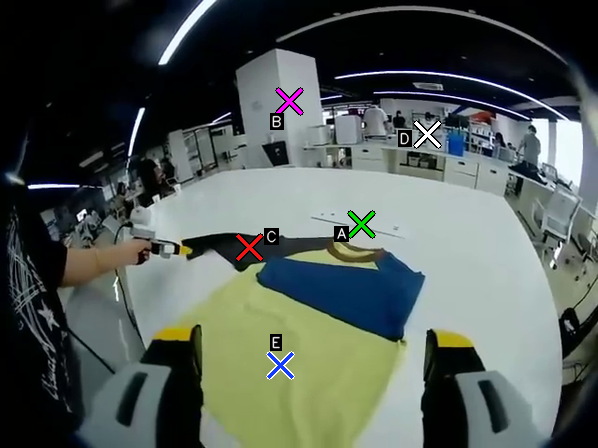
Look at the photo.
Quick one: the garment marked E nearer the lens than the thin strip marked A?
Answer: yes
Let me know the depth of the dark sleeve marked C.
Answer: about 49.9cm
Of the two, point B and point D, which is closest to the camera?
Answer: point D
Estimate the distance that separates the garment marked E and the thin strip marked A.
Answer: about 41.7cm
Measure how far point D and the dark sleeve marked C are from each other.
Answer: about 232.1cm
